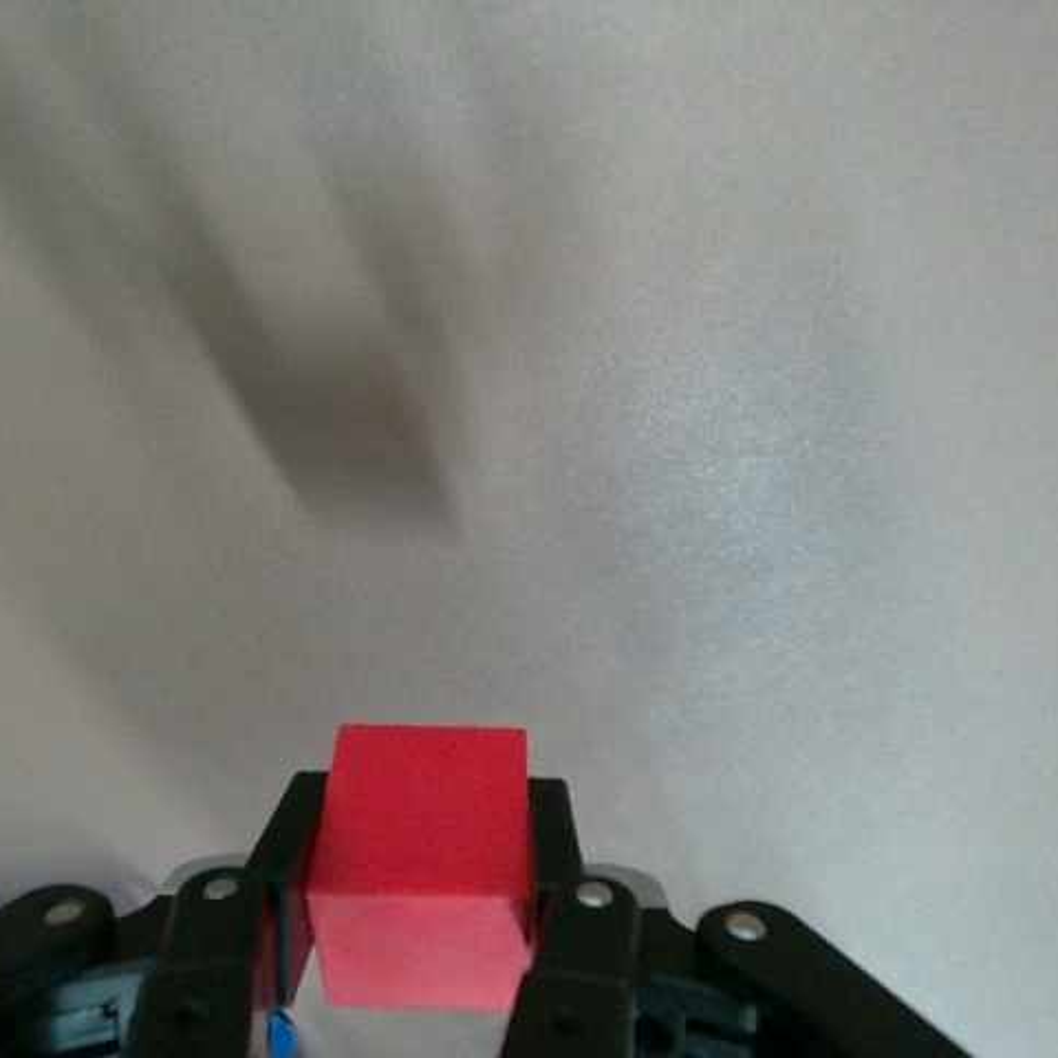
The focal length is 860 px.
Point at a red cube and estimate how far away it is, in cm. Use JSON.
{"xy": [426, 862], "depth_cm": 13.0}
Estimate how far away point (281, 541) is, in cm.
21.7
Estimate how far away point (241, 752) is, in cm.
25.7
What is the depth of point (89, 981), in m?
0.10
